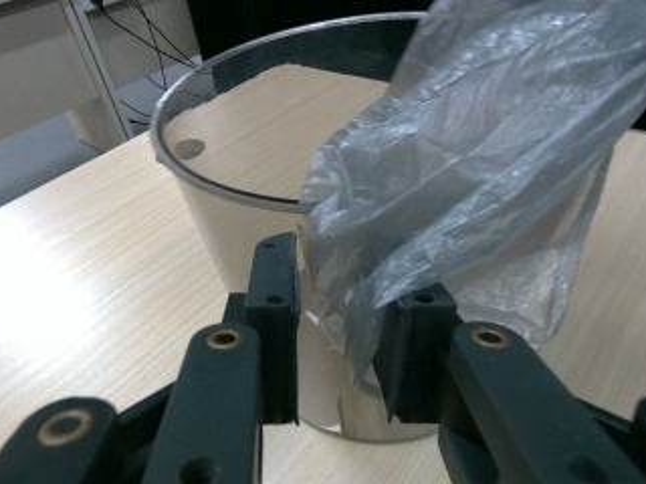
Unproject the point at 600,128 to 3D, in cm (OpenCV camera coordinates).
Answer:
(5.7, -2.4, 9.4)

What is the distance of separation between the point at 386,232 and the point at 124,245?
0.323 meters

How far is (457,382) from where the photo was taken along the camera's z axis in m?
0.068

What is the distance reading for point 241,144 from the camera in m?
0.219

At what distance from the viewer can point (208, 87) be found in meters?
0.199

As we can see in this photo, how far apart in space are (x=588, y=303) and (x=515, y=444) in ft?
0.874

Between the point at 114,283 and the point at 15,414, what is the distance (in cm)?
10.8

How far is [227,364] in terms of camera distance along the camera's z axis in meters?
0.062

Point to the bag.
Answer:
[475,152]

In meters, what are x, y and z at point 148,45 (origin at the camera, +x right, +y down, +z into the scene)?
(-0.647, -0.728, 1.576)

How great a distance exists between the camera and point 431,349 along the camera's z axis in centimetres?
7.9

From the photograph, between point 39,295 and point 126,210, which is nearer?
point 39,295

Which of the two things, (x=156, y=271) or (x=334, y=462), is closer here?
(x=334, y=462)

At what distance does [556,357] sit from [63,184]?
473mm

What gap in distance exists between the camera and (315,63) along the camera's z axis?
228 millimetres

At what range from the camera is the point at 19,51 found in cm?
132.7

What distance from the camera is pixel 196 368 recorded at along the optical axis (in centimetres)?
6.1

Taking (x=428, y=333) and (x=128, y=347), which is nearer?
(x=428, y=333)
